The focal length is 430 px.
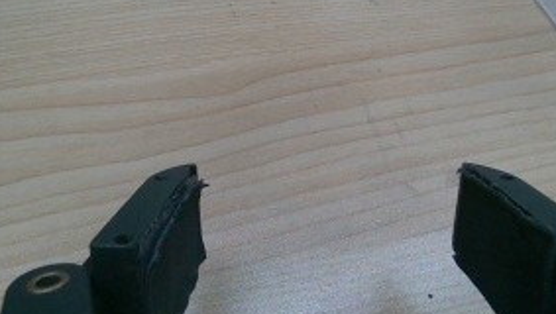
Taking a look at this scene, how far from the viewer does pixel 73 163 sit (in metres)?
0.141

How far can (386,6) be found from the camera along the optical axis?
7.43 inches

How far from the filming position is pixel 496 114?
156 millimetres

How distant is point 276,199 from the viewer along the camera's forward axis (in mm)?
136

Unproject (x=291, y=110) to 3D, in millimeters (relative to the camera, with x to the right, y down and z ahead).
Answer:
(5, -17, 155)

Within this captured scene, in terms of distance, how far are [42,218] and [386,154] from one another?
4.43 inches

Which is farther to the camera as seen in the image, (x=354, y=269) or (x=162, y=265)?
(x=354, y=269)

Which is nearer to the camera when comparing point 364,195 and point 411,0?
point 364,195

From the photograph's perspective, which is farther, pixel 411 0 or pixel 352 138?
pixel 411 0

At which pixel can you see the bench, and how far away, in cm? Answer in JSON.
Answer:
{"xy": [244, 81], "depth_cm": 16.3}

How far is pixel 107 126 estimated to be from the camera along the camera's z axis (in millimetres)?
150

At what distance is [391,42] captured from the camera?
177 millimetres

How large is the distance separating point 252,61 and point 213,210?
66 millimetres

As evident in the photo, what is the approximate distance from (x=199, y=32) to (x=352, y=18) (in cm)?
6.5

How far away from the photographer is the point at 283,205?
0.135 meters

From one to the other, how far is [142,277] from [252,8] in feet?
0.484

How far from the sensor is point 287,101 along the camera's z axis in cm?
15.8

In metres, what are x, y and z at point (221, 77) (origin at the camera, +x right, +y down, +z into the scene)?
(-0.022, -0.030, 0.164)
